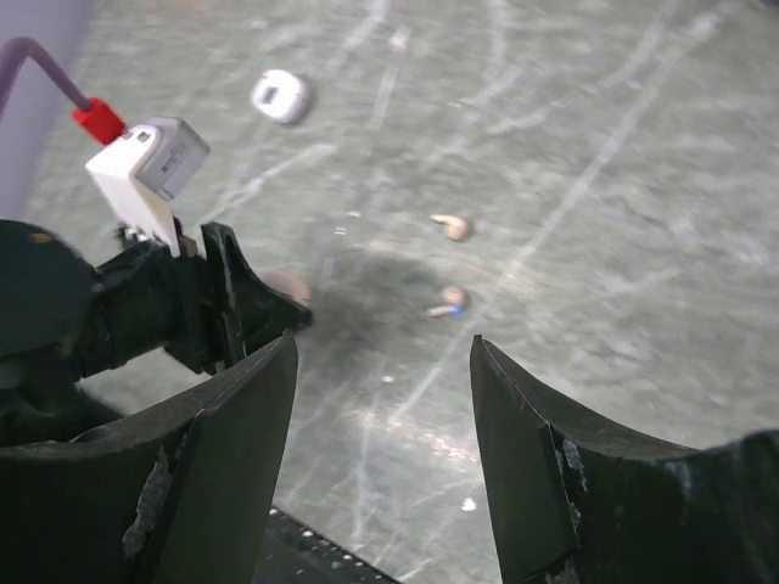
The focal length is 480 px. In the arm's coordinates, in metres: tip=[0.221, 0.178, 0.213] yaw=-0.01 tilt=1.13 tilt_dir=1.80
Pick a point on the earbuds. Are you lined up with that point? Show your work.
Earbuds: at (448, 299)
Going straight down, the gripper lands at: (524, 368)
Offset right in the picture ≈ -0.053 m
Offset up in the picture ≈ 0.051 m
Picture right, in the arm's axes = (cos(yaw), sin(yaw)) = (cos(-0.01), sin(-0.01)) = (1.000, -0.010)
Picture up, in the arm's axes = (-sin(yaw), cos(yaw)) = (0.010, 1.000)
Move = offset right × picture right + offset up × picture up = -0.053 × (1.000, -0.010) + 0.051 × (0.010, 1.000) = (-0.052, 0.052) m
Target = tip + move = (0.221, 0.178) + (-0.052, 0.052) = (0.169, 0.230) m
Distance to move = √((-0.052)² + 0.052²) = 0.074 m
Lined up (within 0.02 m)? 0.074 ≥ 0.02, so no
